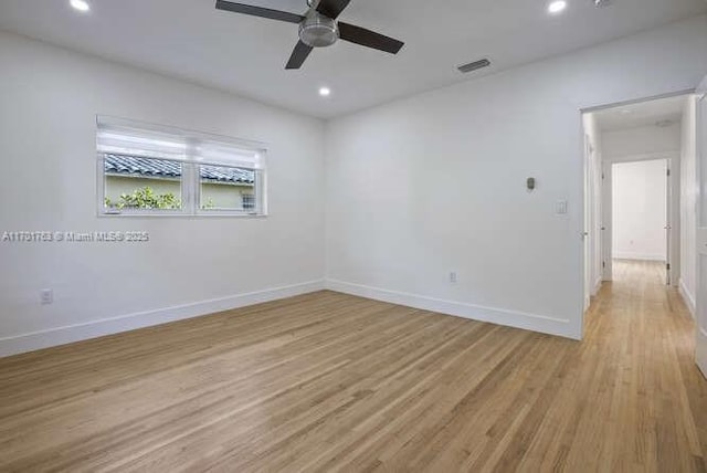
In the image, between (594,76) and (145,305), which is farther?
(145,305)

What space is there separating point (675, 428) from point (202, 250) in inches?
174

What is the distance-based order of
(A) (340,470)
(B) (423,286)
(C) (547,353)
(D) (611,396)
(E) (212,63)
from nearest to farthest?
(A) (340,470) < (D) (611,396) < (C) (547,353) < (E) (212,63) < (B) (423,286)

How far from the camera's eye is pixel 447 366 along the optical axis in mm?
2736

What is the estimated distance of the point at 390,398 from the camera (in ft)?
7.39

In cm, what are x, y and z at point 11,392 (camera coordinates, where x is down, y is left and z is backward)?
(107, 234, -235)

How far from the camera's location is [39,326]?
3139mm

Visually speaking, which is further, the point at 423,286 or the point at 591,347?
the point at 423,286

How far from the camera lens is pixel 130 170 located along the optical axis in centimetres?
374

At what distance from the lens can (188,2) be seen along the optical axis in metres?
2.54

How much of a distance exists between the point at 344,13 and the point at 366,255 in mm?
3200

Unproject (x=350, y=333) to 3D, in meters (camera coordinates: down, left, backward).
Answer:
(1.00, 0.03, -3.54)

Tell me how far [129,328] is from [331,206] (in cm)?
319

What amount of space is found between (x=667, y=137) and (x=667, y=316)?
11.5ft

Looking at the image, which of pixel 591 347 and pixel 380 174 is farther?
pixel 380 174

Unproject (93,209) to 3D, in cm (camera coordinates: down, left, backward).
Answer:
(-27, 259, -341)

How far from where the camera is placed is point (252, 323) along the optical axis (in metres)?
3.88

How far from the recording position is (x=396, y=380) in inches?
98.3

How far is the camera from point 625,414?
2.06 m

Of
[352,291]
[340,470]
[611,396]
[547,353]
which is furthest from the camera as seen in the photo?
[352,291]

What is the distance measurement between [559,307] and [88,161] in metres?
4.86

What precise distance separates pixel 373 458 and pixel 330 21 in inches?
103

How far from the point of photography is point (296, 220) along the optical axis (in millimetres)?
5285
